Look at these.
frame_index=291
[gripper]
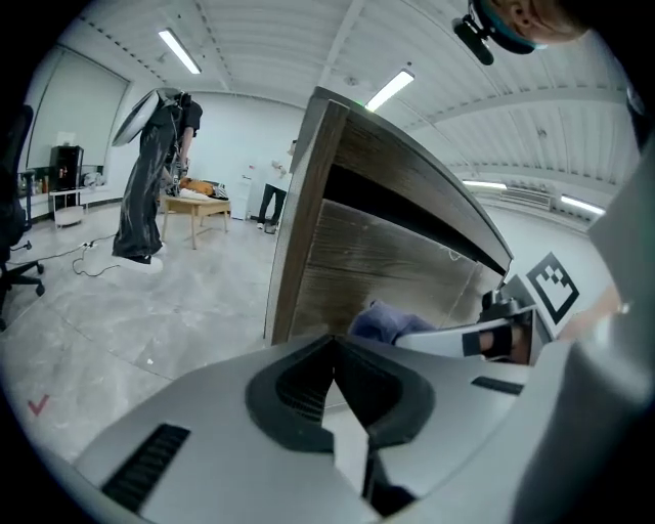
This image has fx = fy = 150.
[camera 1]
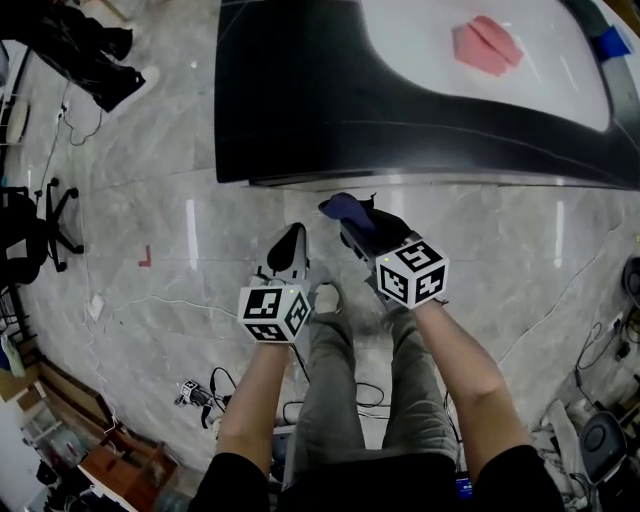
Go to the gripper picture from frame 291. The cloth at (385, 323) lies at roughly 133 mm from the camera.
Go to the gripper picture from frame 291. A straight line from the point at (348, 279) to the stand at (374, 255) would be 39 mm long.
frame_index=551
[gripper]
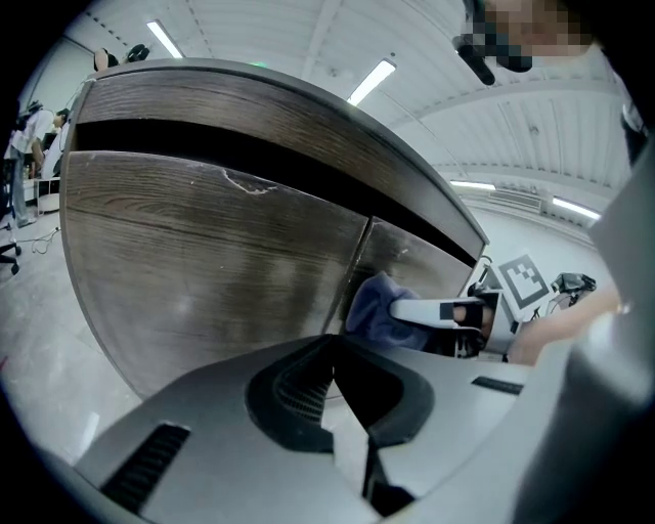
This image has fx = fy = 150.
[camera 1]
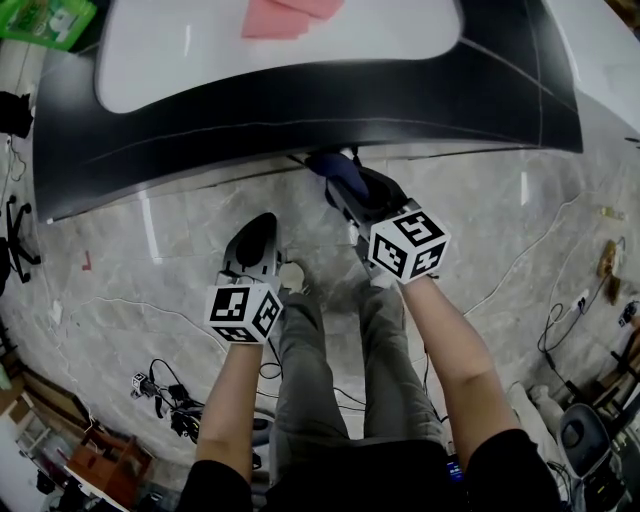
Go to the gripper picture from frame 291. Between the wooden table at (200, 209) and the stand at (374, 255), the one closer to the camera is the stand.
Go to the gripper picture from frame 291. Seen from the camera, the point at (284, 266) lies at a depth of 138 mm.
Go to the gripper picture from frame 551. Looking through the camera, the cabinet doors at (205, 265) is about 123 mm away.
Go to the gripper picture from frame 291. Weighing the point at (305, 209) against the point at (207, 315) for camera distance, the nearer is the point at (305, 209).
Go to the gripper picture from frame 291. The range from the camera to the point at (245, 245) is 1758 mm.
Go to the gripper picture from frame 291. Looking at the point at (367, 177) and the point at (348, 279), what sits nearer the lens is the point at (367, 177).
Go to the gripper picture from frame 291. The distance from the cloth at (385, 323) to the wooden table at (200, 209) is 1673 mm.
